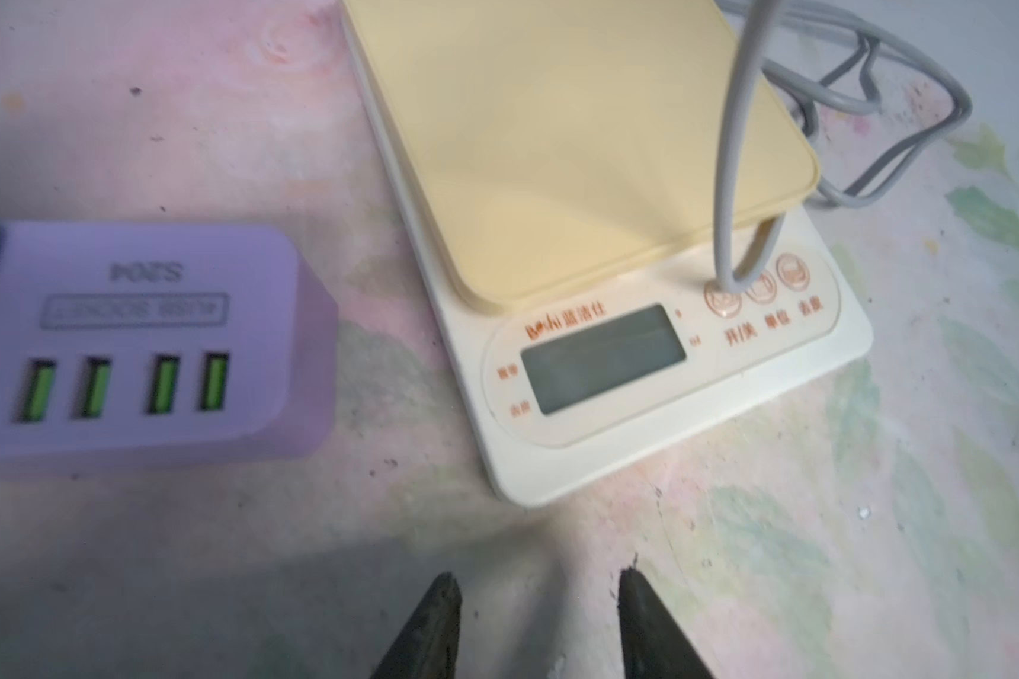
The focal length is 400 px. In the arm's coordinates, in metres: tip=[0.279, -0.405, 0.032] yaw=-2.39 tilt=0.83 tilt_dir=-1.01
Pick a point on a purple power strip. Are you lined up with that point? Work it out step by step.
Purple power strip: at (201, 307)
Where the gripper would land if it went straight down: (528, 568)
Gap right in the image ≈ -0.078 m
Gap up in the image ≈ 0.053 m
Image right, in the arm's axes = (cos(yaw), sin(yaw)) = (cos(-2.39), sin(-2.39)) = (-0.731, -0.683)
Image up, in the arm's axes = (-sin(yaw), cos(yaw)) = (0.683, -0.731)
Move = gap right × image right + gap up × image up = -0.078 × (-0.731, -0.683) + 0.053 × (0.683, -0.731) = (0.093, 0.015) m
Target = tip + move = (0.279, -0.405) + (0.093, 0.015) = (0.372, -0.390) m
Distance to move = √(0.093² + 0.015²) = 0.094 m
Lined up (within 0.02 m)? 0.094 ≥ 0.02, so no
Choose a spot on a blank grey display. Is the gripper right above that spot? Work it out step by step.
Blank grey display: at (611, 354)
Where the gripper would land if it went straight down: (528, 568)
Gap right in the image ≈ 0.019 m
Gap up in the image ≈ 0.052 m
Image right, in the arm's axes = (cos(yaw), sin(yaw)) = (cos(-2.39), sin(-2.39)) = (-0.731, -0.683)
Image up, in the arm's axes = (-sin(yaw), cos(yaw)) = (0.683, -0.731)
Move = gap right × image right + gap up × image up = 0.019 × (-0.731, -0.683) + 0.052 × (0.683, -0.731) = (0.022, -0.051) m
Target = tip + move = (0.279, -0.405) + (0.022, -0.051) = (0.301, -0.456) m
Distance to move = √(0.022² + (-0.051)²) = 0.056 m
Lined up (within 0.02 m)? 0.056 ≥ 0.02, so no
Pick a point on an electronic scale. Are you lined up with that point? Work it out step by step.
Electronic scale: at (544, 85)
Where the gripper would land if it went straight down: (528, 568)
Gap right in the image ≈ -0.002 m
Gap up in the image ≈ 0.125 m
Image right, in the arm's axes = (cos(yaw), sin(yaw)) = (cos(-2.39), sin(-2.39)) = (-0.731, -0.683)
Image up, in the arm's axes = (-sin(yaw), cos(yaw)) = (0.683, -0.731)
Move = gap right × image right + gap up × image up = -0.002 × (-0.731, -0.683) + 0.125 × (0.683, -0.731) = (0.087, -0.090) m
Target = tip + move = (0.279, -0.405) + (0.087, -0.090) = (0.366, -0.495) m
Distance to move = √(0.087² + (-0.090)²) = 0.125 m
Lined up (within 0.02 m)? 0.125 ≥ 0.02, so no
